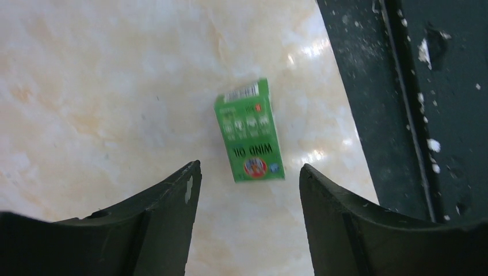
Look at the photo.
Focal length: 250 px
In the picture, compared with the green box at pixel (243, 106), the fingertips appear lower.
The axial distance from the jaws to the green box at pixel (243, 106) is 29 millimetres.
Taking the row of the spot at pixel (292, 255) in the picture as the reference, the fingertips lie above it.
